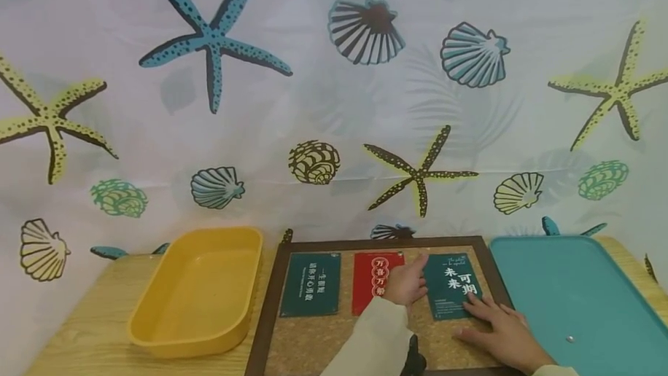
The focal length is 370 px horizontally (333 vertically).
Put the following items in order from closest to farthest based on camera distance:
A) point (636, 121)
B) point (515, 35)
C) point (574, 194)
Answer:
point (515, 35) → point (636, 121) → point (574, 194)

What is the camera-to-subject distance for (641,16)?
1.360 feet

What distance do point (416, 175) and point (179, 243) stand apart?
1.433 feet

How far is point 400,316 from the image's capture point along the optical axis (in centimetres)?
46.6

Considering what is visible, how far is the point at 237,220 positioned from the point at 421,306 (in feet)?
1.213

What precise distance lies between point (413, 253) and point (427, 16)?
0.454 m

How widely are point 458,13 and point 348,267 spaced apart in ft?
1.596

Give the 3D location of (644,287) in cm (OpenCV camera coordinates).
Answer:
(54.0, 19.4, 58.8)

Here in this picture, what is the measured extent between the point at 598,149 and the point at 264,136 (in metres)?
0.543

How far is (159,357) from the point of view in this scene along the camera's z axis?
0.581 meters

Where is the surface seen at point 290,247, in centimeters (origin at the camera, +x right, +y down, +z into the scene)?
(-8.0, 12.6, 72.7)

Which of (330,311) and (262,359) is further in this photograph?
(330,311)

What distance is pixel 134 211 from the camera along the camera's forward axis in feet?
2.296

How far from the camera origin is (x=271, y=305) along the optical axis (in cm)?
62.1

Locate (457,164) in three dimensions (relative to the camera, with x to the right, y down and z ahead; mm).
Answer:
(208, -43, 595)

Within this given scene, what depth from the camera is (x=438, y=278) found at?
0.626 meters

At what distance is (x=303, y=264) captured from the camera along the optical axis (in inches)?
27.16

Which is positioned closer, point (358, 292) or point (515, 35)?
point (515, 35)

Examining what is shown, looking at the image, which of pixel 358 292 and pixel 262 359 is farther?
pixel 358 292

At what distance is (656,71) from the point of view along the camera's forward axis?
46.1cm

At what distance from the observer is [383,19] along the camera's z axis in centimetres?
44.1

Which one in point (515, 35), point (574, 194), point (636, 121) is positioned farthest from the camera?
point (574, 194)

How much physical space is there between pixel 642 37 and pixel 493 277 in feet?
1.511
